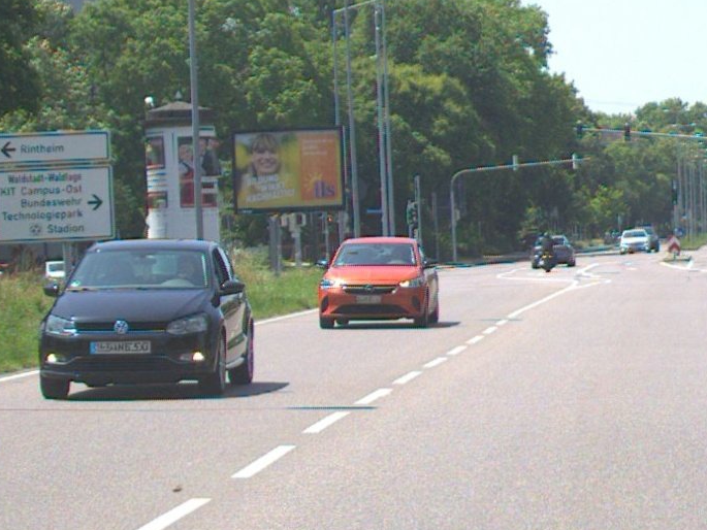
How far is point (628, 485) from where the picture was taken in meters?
21.1

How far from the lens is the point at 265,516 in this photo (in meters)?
19.0

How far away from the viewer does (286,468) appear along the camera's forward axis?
22.6 meters

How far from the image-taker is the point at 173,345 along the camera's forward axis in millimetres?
32932

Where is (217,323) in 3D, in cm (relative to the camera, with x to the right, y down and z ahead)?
(-127, 54, 3305)

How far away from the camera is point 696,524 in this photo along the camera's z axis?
18.3 m

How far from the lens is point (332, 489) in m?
20.8

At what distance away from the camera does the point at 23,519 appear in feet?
62.5

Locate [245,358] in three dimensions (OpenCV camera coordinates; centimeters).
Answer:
(-101, 86, 3305)

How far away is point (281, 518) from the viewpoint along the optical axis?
62.0 ft

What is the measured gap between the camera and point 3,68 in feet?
248

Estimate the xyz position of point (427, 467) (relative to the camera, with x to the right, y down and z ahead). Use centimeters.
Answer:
(48, 129, 2262)
